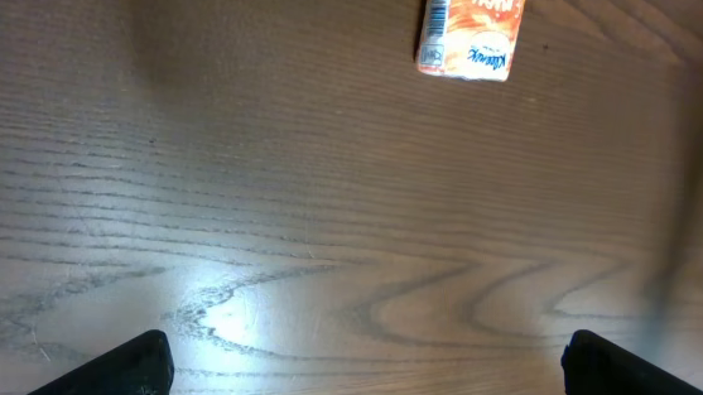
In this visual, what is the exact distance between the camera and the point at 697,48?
0.35 metres

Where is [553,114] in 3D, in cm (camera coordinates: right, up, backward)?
(15.5, 6.4, -31.0)

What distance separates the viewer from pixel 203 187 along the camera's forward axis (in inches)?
8.99

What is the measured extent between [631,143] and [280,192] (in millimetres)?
314

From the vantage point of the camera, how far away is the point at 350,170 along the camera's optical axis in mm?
259

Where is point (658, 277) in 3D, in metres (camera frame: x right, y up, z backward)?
(0.340, -0.088, -0.438)

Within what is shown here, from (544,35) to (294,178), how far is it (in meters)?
0.20

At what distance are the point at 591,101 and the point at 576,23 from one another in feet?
0.21

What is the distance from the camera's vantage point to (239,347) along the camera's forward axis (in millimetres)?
266

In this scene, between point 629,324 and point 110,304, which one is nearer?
point 110,304

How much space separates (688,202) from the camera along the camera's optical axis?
1.372 ft

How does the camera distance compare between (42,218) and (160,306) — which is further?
(160,306)

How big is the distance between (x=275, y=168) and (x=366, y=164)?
0.06 metres

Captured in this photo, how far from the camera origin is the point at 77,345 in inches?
8.94

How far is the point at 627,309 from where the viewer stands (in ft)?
1.42

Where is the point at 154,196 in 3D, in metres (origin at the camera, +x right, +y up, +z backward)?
(-0.104, 0.001, -0.220)

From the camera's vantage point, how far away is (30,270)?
208 millimetres

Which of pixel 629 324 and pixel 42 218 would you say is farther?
pixel 629 324

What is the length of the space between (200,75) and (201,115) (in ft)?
0.07

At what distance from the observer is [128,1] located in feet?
0.63

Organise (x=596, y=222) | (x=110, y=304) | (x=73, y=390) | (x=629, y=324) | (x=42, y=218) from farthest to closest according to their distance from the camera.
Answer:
(x=629, y=324) → (x=596, y=222) → (x=110, y=304) → (x=42, y=218) → (x=73, y=390)

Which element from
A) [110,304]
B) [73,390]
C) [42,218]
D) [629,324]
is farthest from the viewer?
[629,324]

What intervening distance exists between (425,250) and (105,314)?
20.7cm
